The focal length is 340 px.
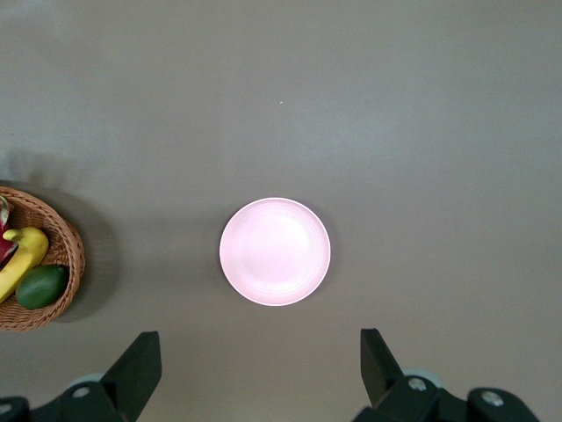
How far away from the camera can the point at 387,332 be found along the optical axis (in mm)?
647

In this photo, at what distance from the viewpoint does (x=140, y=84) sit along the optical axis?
0.593m

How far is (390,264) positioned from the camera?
2.067ft

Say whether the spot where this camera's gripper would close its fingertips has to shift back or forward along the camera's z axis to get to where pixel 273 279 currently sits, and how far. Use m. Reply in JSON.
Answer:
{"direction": "forward", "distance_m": 0.465}

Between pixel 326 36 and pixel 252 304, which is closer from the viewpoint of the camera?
pixel 326 36

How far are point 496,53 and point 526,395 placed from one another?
648 mm

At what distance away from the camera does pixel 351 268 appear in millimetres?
631

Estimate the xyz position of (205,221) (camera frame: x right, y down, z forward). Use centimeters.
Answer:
(-14.1, 1.6, 62.2)

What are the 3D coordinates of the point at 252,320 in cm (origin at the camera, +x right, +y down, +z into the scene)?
(-5.8, 20.5, 64.6)

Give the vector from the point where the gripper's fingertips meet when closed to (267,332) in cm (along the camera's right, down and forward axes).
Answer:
(-1.9, 17.0, 48.5)

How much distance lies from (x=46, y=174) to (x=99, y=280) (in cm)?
21.5

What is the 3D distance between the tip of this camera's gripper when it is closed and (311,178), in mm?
468

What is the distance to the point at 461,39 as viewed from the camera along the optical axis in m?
0.580

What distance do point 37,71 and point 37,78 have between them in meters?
0.012

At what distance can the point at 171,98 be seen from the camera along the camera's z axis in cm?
59.5

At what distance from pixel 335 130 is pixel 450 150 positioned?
0.209 m

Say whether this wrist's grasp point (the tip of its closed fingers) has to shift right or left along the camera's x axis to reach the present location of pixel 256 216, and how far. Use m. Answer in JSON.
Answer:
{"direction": "left", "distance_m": 0.036}

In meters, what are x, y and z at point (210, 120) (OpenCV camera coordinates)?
(-0.128, -0.163, 0.600)

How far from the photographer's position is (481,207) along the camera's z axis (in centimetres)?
61.6

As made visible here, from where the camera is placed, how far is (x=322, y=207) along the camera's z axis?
0.618 meters

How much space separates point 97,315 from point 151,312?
0.348 feet

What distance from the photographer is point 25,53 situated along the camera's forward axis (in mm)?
586

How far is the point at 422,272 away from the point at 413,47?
400 millimetres

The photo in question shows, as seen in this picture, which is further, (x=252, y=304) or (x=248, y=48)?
(x=252, y=304)
